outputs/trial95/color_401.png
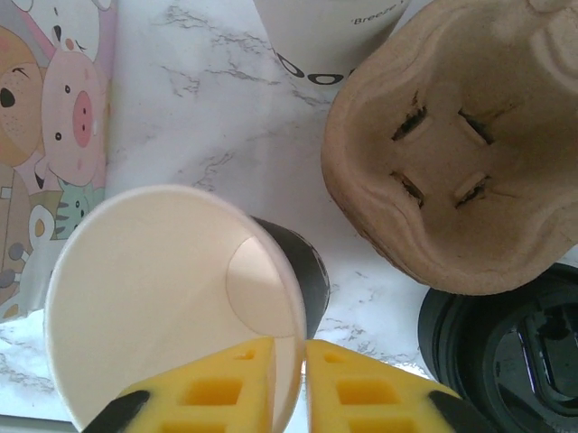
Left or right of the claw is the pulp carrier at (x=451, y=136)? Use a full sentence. Relative to my fingers, the pulp carrier at (x=451, y=136) is on my right.
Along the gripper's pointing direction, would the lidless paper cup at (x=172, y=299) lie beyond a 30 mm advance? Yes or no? yes
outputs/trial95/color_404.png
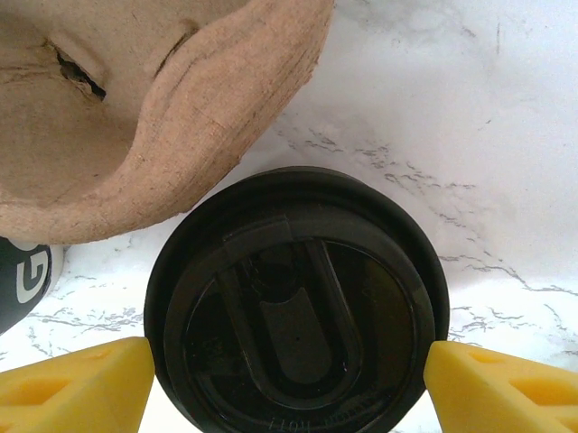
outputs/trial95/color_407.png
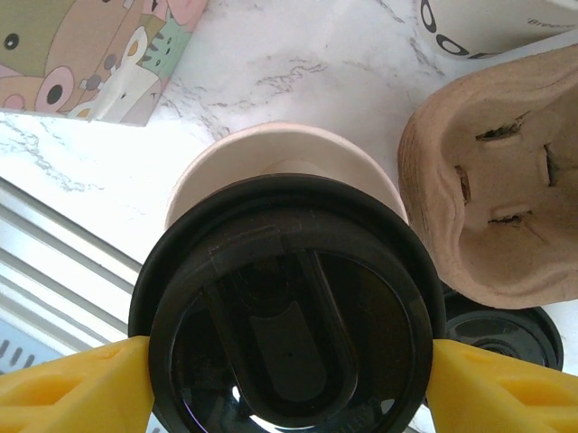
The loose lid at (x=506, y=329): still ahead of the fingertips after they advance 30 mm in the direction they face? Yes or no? yes
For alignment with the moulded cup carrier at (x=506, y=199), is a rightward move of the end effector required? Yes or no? yes
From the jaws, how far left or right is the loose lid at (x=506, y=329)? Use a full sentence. The arm's lateral step to align the jaws with the loose lid at (x=506, y=329) is 116 mm to the right.
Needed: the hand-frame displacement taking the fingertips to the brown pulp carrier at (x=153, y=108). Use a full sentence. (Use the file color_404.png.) My fingers reach the brown pulp carrier at (x=153, y=108) once I move 25 mm to the left, 62 mm up and 0 mm back.
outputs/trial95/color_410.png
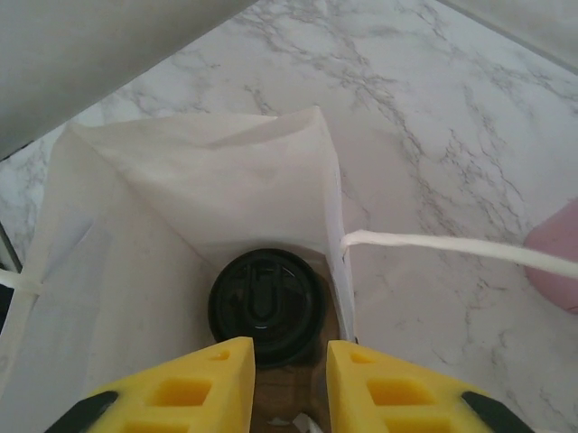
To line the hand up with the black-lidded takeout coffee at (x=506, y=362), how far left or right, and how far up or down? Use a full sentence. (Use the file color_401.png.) Along its own axes, the gripper should go toward the black-lidded takeout coffee at (x=506, y=362) by 91 mm to the right and 46 mm down.
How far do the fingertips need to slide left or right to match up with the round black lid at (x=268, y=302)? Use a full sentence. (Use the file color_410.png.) The side offset from the fingertips to the round black lid at (x=268, y=302) works out to 16 mm to the left.
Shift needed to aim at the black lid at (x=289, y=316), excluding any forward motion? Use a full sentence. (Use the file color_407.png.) For a straight-on approach to the black lid at (x=289, y=316), shift the end effector 0 mm to the left and 15 mm up.
